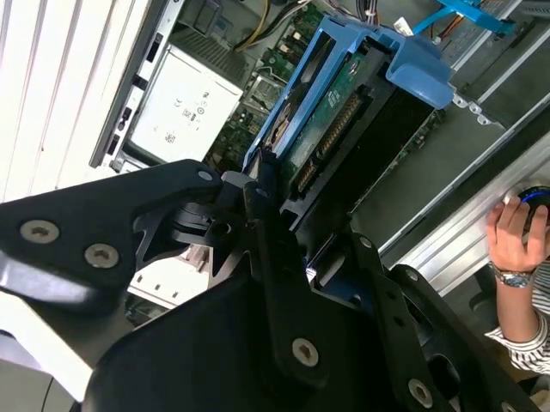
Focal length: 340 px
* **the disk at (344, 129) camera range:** 0.113 m
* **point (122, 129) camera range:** 0.343 m
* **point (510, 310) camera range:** 0.676 m
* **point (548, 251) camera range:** 0.542 m
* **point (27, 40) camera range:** 0.461 m
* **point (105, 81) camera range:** 0.487 m
